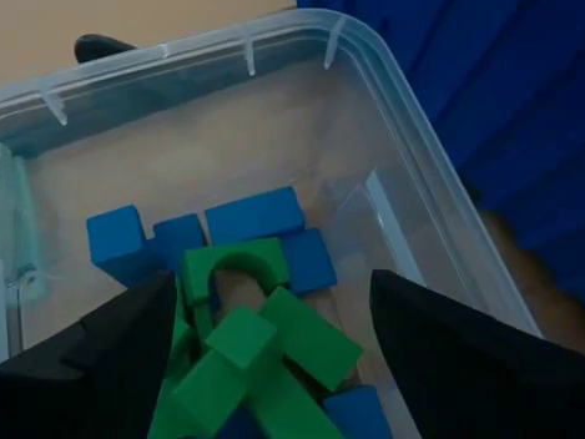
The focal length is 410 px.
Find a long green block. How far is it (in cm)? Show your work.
Location: (210, 390)
Edge pixels: (188, 416), (234, 370)
Span in pixels = √((234 − 188)² + (416 − 370)²) = 65 px
Real span ≈ 3.1 cm
Depth = focal length × real span ÷ span in pixels = 410 × 3.1 ÷ 65 = 19.6 cm
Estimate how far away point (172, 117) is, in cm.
33.3
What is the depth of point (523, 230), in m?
0.241
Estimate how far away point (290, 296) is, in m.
0.235
